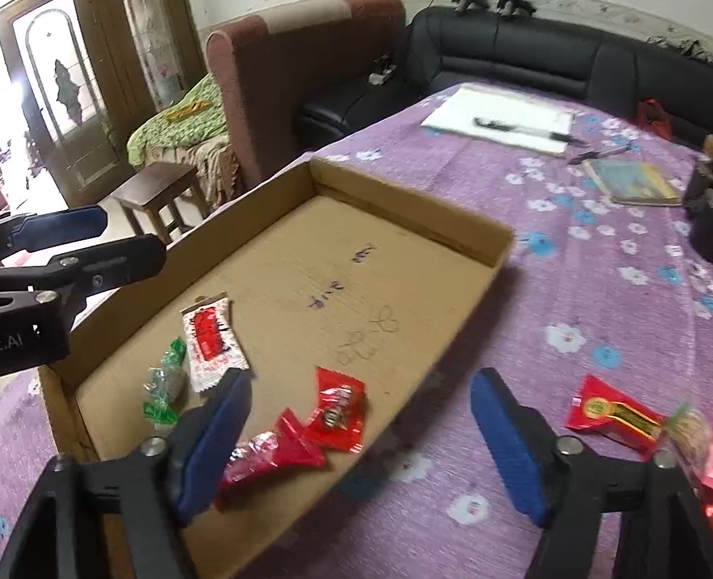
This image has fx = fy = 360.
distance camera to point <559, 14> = 968mm
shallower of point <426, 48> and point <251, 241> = Point <251, 241>
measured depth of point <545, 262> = 245mm
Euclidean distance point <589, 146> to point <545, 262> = 257mm
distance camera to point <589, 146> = 365mm
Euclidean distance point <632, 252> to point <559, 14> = 1445mm
